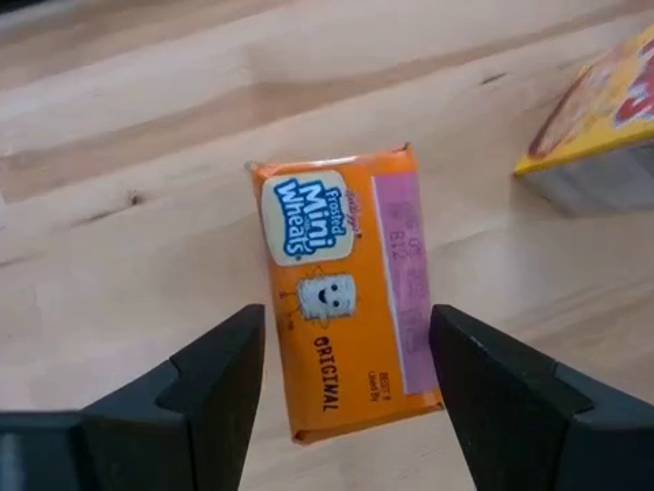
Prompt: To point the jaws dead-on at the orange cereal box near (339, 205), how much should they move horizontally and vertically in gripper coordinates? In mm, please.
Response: left by 4 mm, up by 29 mm

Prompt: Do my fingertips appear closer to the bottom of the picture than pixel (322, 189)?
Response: yes

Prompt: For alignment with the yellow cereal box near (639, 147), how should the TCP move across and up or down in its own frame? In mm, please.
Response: right by 104 mm, up by 36 mm

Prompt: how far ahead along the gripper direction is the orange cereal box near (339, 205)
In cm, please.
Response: 0.8 cm

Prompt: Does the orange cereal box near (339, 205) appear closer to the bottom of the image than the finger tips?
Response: no

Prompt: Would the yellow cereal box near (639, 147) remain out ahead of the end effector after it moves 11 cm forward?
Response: no

